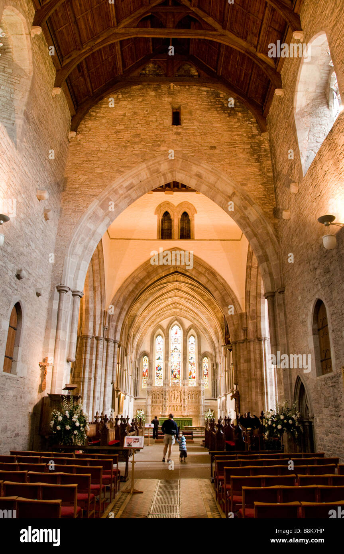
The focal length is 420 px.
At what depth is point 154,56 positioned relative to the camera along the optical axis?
13.8 metres

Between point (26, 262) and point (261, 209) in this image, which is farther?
point (261, 209)

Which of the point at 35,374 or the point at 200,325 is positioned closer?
the point at 35,374

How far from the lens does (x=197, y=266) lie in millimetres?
20172

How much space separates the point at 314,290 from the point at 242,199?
479 cm

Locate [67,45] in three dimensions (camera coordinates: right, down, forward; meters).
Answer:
(-2.84, -6.29, 11.33)

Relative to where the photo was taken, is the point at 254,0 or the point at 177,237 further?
the point at 177,237

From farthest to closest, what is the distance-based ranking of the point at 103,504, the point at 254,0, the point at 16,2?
the point at 254,0 > the point at 16,2 > the point at 103,504

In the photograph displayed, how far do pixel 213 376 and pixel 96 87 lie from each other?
24.8m

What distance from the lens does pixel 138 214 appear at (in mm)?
19938

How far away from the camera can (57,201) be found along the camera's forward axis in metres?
11.8

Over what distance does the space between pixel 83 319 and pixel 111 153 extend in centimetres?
768

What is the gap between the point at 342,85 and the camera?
693 centimetres

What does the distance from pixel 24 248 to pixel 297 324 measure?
6.47m

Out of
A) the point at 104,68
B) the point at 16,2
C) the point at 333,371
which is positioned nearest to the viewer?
the point at 333,371

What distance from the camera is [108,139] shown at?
13.0 meters

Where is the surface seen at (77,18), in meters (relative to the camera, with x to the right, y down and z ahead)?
(-2.49, -6.82, 10.98)

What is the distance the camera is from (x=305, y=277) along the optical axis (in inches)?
359

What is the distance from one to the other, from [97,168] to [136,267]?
8020mm

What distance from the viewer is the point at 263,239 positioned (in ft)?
39.5

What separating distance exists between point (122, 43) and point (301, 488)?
13.2 meters
